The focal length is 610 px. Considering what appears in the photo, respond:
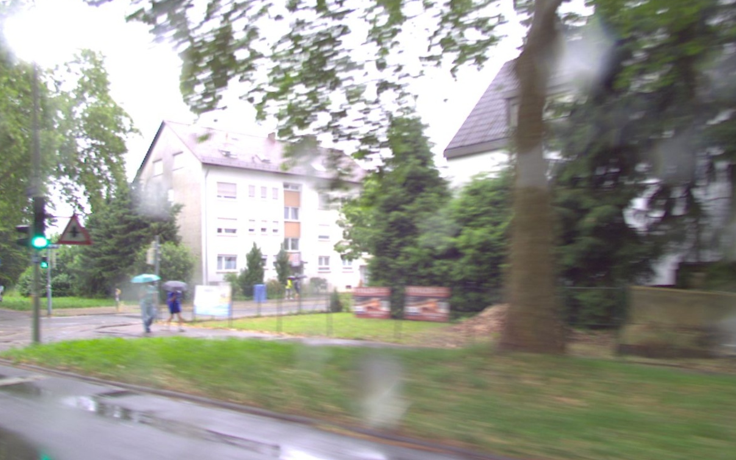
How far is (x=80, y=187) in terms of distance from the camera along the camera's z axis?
31.9 meters

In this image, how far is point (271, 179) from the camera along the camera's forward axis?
50963 mm

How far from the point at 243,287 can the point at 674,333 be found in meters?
33.8

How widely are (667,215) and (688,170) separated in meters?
2.57

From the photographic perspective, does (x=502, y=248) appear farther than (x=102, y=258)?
No

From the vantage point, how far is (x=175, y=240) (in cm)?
4220

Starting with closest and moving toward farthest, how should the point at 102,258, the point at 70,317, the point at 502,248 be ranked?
the point at 502,248
the point at 70,317
the point at 102,258

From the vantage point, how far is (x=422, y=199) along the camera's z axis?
24724mm

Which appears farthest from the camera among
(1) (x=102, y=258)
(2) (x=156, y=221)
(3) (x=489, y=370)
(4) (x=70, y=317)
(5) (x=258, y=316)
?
(1) (x=102, y=258)

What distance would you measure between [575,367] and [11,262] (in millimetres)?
69008

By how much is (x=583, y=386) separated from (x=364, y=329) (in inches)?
547

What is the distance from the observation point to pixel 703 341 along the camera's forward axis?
43.3 feet

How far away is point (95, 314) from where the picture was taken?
1216 inches

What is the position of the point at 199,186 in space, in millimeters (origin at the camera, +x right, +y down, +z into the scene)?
(-13098, -3284, 46363)

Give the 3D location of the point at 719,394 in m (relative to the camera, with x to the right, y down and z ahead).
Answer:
(3.71, 1.71, 6.69)

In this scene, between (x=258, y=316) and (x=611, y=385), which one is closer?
(x=611, y=385)

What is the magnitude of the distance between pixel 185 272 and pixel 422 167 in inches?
775

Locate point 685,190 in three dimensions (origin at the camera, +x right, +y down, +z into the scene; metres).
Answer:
(9.14, -1.08, 18.67)

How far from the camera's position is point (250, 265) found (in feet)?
144

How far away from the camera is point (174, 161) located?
49.8 metres

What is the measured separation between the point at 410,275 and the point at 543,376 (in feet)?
54.0

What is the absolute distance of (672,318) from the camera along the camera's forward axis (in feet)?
46.6
